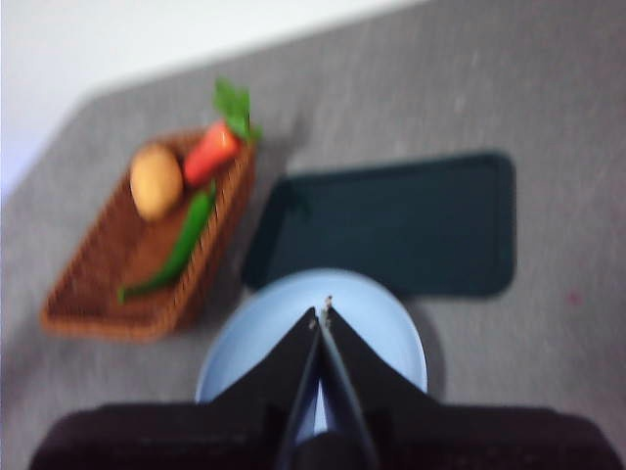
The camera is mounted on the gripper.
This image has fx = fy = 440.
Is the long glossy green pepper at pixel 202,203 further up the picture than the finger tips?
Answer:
Yes.
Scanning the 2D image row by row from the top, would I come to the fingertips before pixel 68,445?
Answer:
Yes.
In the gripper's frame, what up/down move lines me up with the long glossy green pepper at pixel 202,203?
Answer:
The gripper should go 87 millimetres down.
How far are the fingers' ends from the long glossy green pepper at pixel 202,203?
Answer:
442 millimetres away.
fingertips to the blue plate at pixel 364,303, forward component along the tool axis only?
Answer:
234 millimetres ahead.
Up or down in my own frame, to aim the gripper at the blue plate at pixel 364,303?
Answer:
Go down.
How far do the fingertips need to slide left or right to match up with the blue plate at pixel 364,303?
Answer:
Roughly 38 millimetres to the right.
